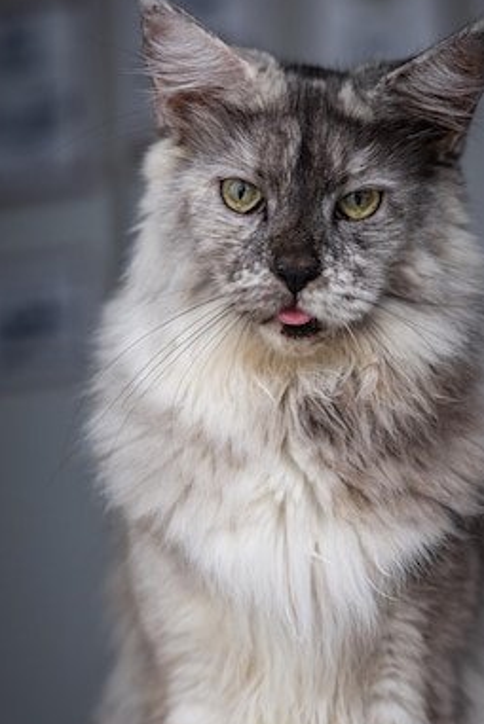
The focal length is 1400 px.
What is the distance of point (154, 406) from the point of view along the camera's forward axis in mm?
1506

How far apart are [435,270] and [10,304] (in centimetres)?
239

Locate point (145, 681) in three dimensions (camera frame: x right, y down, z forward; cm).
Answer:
(-11, 36, 154)

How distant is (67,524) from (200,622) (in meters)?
2.20

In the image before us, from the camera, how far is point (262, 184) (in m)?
1.43

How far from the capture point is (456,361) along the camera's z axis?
1478mm

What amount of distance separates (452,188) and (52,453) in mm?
2267

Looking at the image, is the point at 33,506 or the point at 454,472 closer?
the point at 454,472

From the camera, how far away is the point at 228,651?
143 centimetres

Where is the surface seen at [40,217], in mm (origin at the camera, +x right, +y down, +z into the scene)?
(-537, -387, 3757)

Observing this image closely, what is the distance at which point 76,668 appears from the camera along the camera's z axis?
355cm

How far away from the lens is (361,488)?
142 cm

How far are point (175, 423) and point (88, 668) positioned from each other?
220cm

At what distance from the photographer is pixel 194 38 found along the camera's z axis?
1.47 metres

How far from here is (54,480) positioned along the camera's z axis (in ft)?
11.6

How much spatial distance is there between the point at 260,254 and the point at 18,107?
2608 mm

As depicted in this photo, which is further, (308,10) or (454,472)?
(308,10)

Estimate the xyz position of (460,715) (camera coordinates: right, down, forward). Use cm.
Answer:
(24, 38, 149)

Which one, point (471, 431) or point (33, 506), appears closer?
point (471, 431)

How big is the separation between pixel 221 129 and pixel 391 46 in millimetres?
2242

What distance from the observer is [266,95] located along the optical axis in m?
1.49
